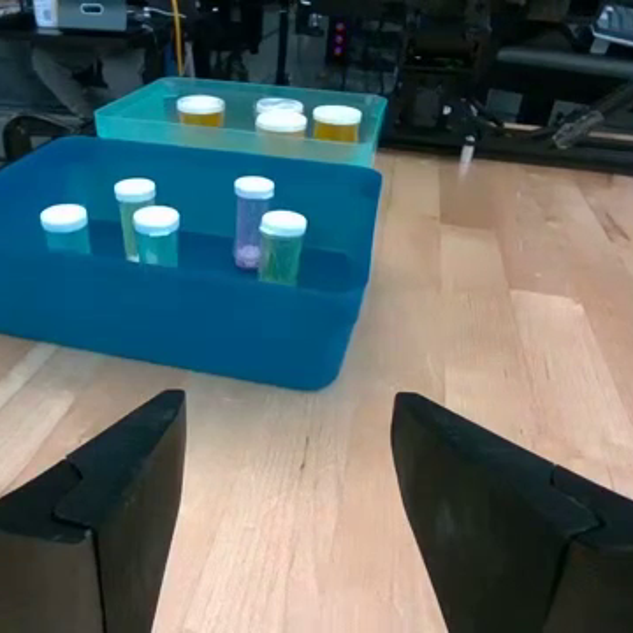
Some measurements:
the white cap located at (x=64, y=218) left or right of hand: left
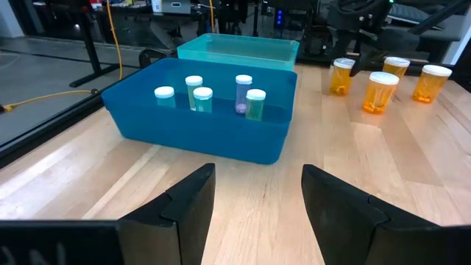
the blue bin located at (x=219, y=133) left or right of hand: left
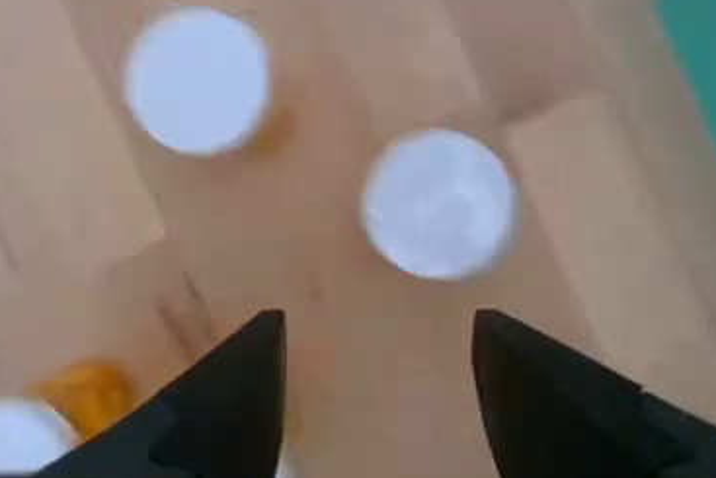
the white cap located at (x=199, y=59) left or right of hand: left
